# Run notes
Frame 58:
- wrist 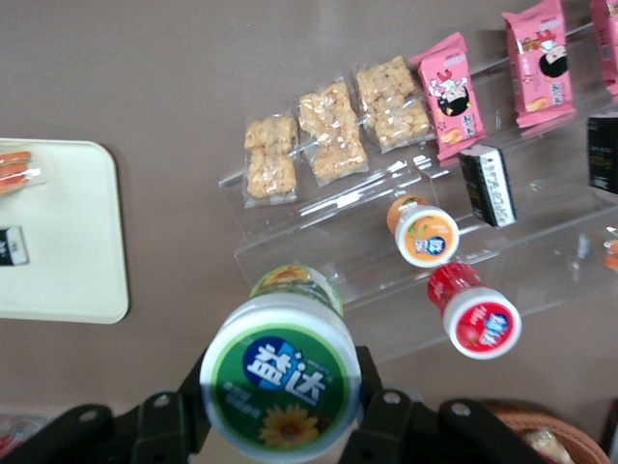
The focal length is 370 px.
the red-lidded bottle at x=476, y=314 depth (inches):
11
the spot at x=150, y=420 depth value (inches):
4
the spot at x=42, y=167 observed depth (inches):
20
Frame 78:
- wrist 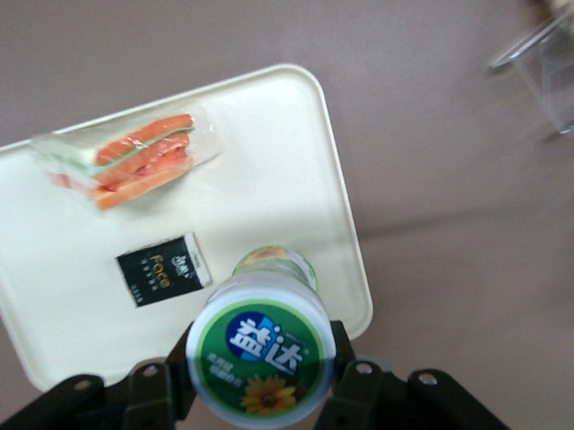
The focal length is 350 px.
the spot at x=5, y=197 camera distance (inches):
14
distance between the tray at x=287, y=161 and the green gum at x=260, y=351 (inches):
9
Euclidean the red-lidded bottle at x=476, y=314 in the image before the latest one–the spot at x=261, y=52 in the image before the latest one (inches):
15
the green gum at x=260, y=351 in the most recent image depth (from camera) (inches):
5
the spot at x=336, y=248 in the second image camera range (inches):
13
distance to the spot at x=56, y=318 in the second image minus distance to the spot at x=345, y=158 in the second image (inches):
2
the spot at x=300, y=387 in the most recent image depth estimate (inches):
5
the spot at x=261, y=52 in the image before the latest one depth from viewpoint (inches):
18
